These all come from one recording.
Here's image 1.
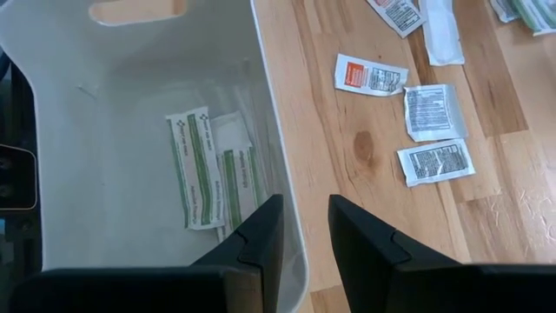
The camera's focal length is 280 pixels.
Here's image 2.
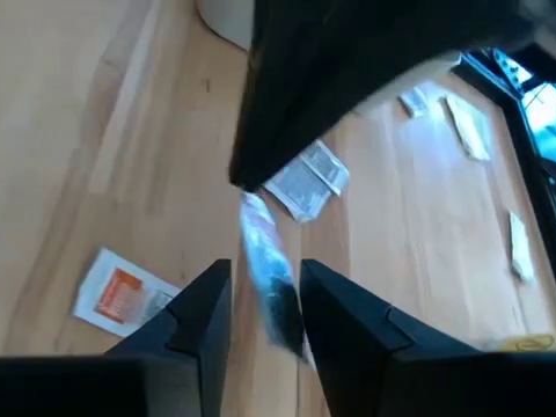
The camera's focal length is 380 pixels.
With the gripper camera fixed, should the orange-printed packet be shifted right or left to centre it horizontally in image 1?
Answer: left
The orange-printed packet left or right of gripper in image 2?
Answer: left
